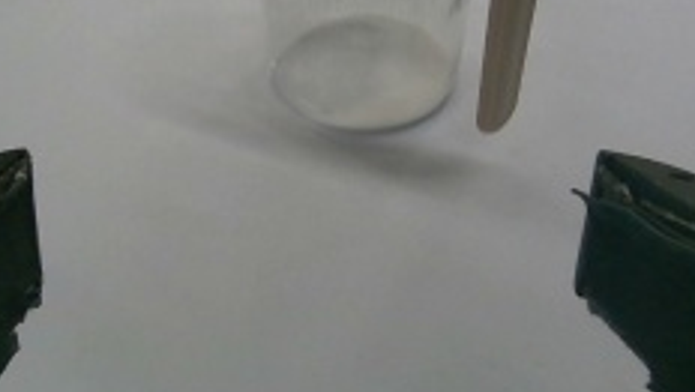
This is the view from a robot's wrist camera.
[request] What's the length of the vector from the surface at 525,97 to the surface at 100,133?
[A] 8.9 cm [B] 17.5 cm
[reply] B
[request] Farther one, the surface at 525,97 or the surface at 423,213?
[A] the surface at 525,97 [B] the surface at 423,213
[reply] A
[request] Straight-line distance, the surface at 426,70 to the surface at 423,213?
[A] 5.4 cm [B] 2.6 cm
[reply] A
[request] Depth-wise, the surface at 426,70 or the surface at 52,336: which comes first?
[A] the surface at 426,70 [B] the surface at 52,336
[reply] B
[request] I want to know how far the surface at 459,103 is from the camera.
[A] 56.8 cm [B] 13.1 cm [C] 27.3 cm
[reply] C
